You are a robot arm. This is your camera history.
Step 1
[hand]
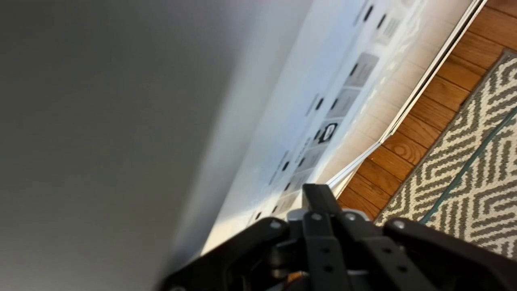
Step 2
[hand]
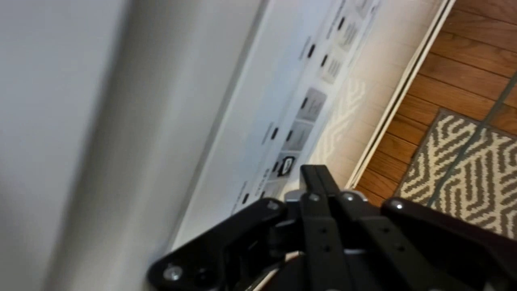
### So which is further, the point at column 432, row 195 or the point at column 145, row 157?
point at column 432, row 195

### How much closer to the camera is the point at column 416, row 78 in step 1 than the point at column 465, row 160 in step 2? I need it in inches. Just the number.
6.6

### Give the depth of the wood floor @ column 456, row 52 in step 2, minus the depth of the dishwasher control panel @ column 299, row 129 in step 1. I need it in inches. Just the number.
23.9

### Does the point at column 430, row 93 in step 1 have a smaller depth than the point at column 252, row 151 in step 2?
No.

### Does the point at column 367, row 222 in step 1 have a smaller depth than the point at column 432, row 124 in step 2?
Yes.

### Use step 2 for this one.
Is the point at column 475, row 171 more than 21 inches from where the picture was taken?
Yes.

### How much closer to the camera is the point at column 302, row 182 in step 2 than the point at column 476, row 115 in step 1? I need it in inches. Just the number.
21.8

